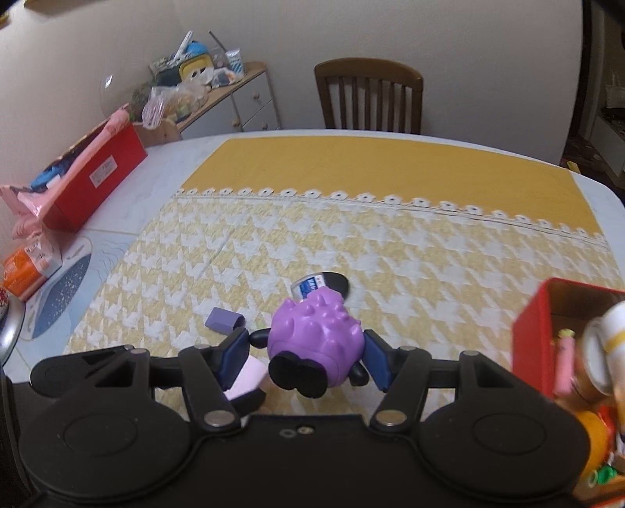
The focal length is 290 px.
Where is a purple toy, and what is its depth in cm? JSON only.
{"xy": [315, 342], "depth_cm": 12.1}
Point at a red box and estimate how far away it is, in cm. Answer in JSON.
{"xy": [122, 154], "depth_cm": 55.6}
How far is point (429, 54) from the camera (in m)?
0.771
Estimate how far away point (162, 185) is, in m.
0.500
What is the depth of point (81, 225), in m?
0.489
